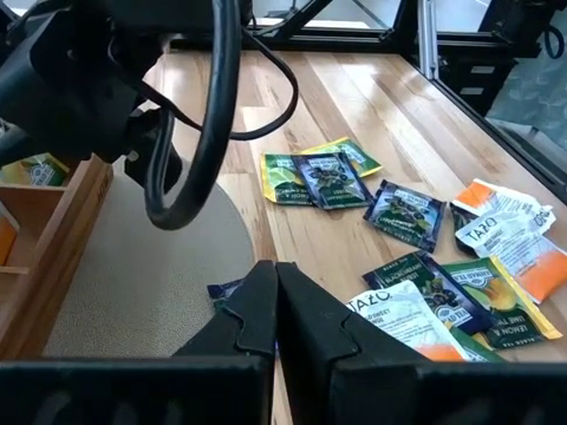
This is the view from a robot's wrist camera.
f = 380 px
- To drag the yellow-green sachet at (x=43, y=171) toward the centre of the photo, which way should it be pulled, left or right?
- right
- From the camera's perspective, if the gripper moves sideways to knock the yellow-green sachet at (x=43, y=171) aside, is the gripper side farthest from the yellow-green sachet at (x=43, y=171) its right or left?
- right
